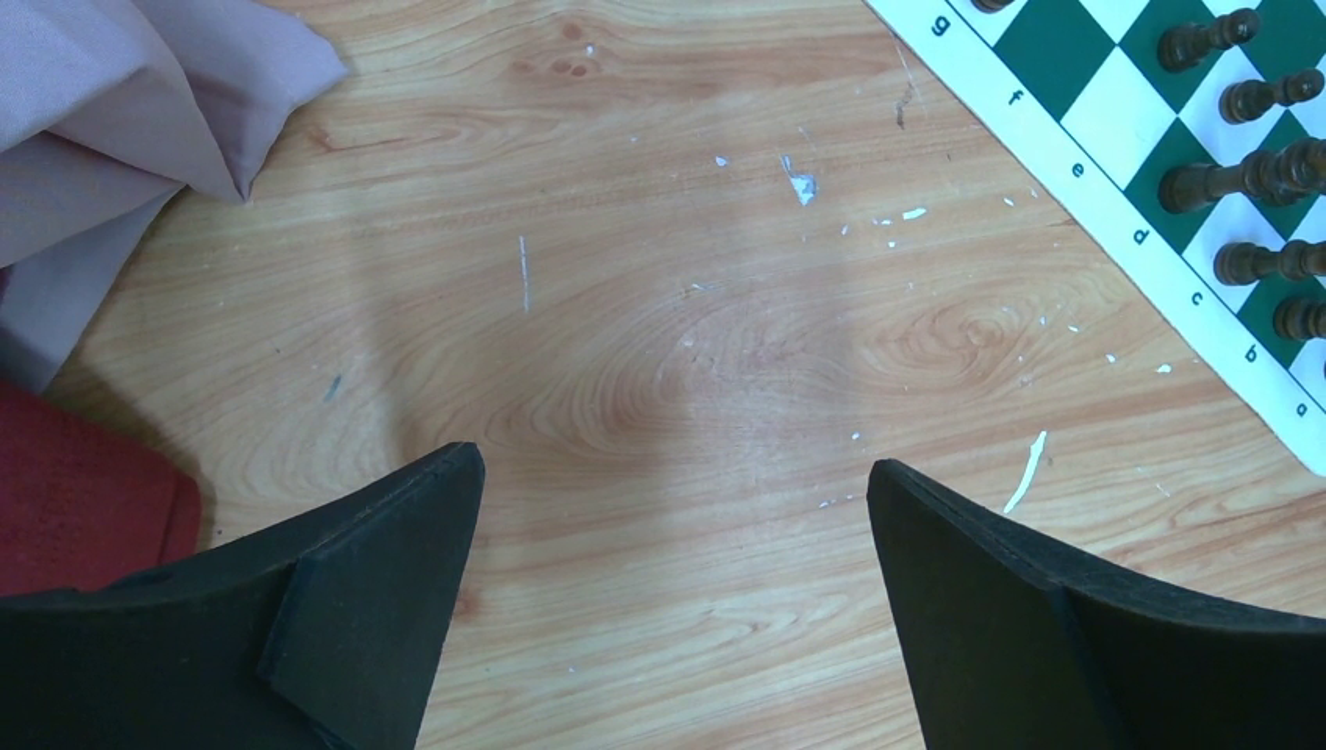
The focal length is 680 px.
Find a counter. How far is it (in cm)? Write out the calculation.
Location: (673, 346)
Opposite edges: (63, 374), (1212, 374)
Apparent span = 1212 - 63 = 1149 px
Real span ~ 39.2 cm
Depth = focal length * real span / apparent span = 680 * 39.2 / 1149 = 23.2 cm
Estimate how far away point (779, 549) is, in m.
0.234
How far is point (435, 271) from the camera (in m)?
0.199
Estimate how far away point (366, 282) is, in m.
0.195
